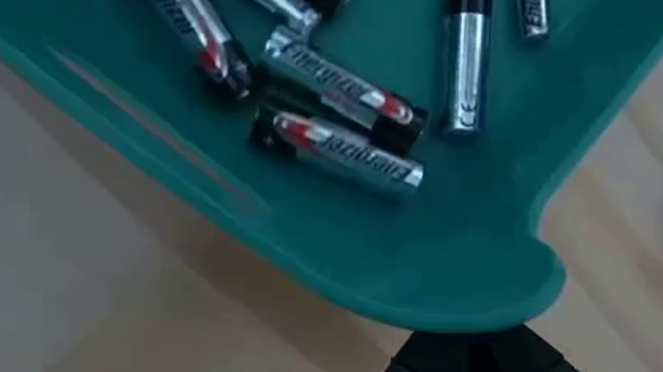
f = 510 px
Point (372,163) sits 150 mm from the camera.
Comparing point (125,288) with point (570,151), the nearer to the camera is point (570,151).
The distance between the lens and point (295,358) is 160 mm.
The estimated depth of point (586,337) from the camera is 166 mm.
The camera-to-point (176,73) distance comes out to 157 mm.
